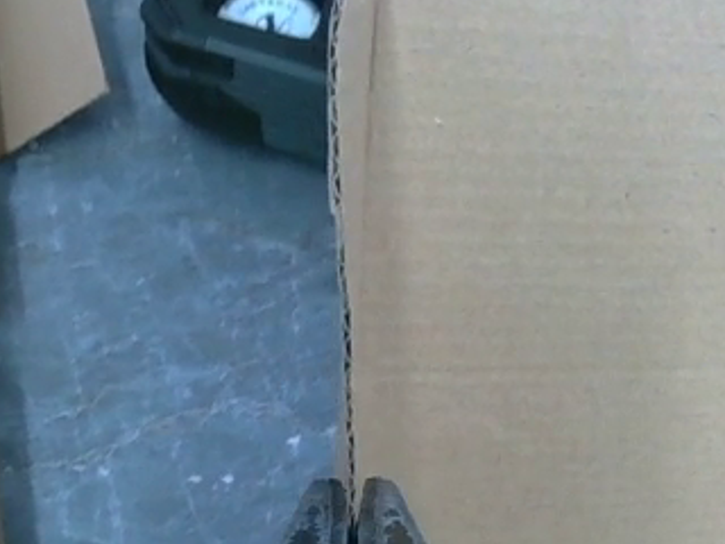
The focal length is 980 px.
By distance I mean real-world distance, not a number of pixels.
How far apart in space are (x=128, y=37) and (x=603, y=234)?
28.6cm

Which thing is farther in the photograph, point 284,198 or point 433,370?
point 284,198

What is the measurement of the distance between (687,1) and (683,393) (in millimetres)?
72

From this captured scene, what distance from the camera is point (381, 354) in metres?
0.18

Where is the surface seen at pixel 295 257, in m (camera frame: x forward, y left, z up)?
(0.369, 0.025, 0.005)

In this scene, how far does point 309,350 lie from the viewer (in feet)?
1.15

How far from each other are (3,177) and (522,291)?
0.840 feet

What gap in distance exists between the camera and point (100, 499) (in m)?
0.31

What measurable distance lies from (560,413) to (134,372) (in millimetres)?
192

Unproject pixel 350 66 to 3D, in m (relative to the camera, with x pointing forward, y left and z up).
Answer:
(0.168, 0.002, 0.034)

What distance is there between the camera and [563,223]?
17.8 centimetres

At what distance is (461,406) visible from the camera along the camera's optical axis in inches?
7.17

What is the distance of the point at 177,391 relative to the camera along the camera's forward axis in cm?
33.6

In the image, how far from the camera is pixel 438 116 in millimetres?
171

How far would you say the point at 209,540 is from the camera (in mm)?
310

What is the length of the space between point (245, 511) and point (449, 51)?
7.66 inches

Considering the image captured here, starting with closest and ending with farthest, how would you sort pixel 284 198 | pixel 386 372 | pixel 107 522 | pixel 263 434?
pixel 386 372
pixel 107 522
pixel 263 434
pixel 284 198

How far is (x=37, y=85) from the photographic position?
0.37 metres

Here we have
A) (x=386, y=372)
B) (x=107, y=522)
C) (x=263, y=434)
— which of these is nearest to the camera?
(x=386, y=372)

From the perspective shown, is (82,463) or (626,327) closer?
(626,327)

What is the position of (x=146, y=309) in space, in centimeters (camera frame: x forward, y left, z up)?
(35.1, 7.7, -1.4)

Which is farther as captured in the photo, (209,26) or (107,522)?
(209,26)

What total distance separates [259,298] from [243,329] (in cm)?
1.4
